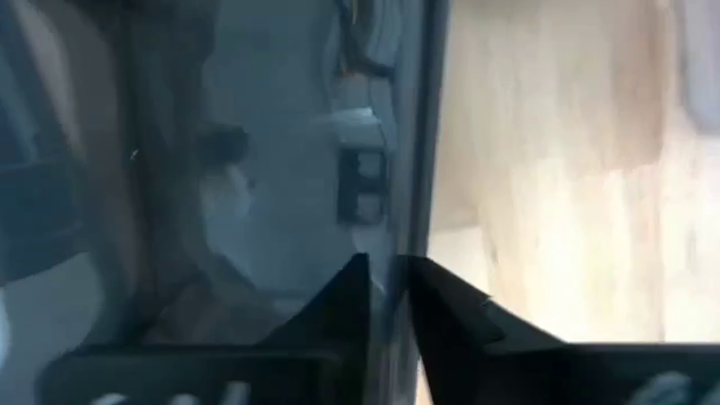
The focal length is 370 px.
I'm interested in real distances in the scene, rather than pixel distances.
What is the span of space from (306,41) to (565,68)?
0.132m

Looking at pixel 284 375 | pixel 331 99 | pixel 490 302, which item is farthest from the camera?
pixel 331 99

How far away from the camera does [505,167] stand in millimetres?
201

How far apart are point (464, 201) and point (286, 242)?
104 mm

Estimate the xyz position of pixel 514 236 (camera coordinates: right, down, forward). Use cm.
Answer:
(8.8, 1.9, 20.9)

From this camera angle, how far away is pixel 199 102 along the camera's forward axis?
0.201 meters

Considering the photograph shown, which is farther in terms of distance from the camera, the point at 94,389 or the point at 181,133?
the point at 181,133

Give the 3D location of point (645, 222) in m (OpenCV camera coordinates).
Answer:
(0.155, 0.011, 0.198)

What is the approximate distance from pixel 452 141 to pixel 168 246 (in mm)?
174

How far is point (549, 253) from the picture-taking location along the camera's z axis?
0.686 ft

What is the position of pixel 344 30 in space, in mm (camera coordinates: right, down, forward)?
(-8, -86, 182)

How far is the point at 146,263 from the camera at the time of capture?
21.6 centimetres

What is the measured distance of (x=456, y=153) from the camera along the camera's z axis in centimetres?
20.2

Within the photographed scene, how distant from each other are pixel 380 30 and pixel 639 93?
13.4cm

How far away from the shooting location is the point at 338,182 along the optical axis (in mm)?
201

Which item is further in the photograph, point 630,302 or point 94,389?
point 630,302

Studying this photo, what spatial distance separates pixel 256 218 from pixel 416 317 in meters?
0.140

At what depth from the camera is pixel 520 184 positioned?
0.202m

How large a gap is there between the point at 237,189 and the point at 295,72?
0.072m

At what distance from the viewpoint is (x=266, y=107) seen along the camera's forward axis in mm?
199

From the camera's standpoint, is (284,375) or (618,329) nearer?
(284,375)

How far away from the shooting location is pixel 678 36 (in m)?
0.175

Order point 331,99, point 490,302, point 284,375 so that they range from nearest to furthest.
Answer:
point 284,375 → point 490,302 → point 331,99
